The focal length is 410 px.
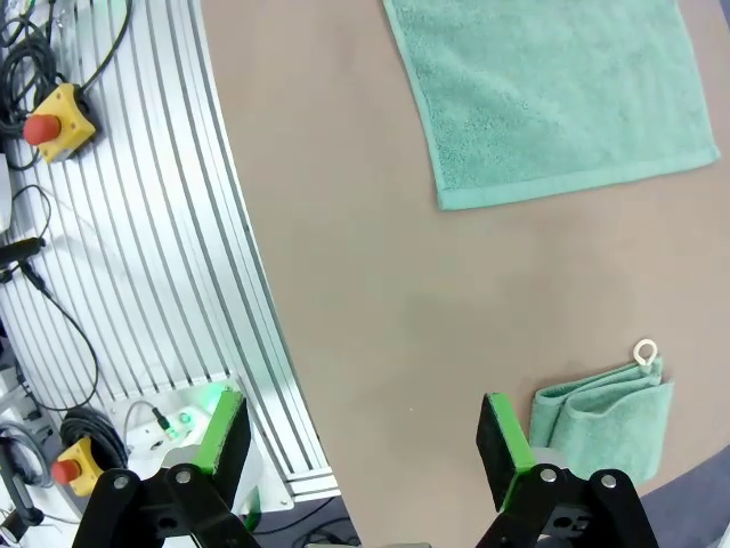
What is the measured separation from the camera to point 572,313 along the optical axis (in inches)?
14.44

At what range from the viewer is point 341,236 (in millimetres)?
345

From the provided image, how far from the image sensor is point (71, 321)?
19.77 inches

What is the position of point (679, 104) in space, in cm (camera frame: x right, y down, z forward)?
(32.8, -18.7, 31.3)

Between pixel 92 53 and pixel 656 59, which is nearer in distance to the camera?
pixel 656 59

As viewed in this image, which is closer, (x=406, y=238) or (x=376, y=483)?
(x=406, y=238)

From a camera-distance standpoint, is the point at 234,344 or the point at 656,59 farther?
the point at 234,344

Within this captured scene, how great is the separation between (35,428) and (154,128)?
0.544 metres

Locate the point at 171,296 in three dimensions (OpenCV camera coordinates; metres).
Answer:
(-0.254, 0.017, 0.498)

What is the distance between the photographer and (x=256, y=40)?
0.986ft

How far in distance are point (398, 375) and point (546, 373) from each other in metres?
0.152

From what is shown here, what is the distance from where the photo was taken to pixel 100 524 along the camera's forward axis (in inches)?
2.72

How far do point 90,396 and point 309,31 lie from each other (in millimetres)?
587

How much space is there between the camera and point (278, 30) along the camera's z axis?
0.981 ft

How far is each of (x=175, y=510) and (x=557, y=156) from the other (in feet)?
1.208

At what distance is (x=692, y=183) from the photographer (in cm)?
33.4

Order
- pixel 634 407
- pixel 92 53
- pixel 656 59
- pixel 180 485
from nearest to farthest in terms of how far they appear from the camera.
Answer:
pixel 180 485 → pixel 656 59 → pixel 634 407 → pixel 92 53

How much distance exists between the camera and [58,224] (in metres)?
0.470

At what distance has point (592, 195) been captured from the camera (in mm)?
339

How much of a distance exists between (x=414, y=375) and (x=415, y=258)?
4.35 inches

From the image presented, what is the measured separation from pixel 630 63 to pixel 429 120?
0.223m

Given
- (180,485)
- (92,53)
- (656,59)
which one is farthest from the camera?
(92,53)

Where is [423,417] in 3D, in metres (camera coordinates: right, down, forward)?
(0.057, 0.132, 0.391)
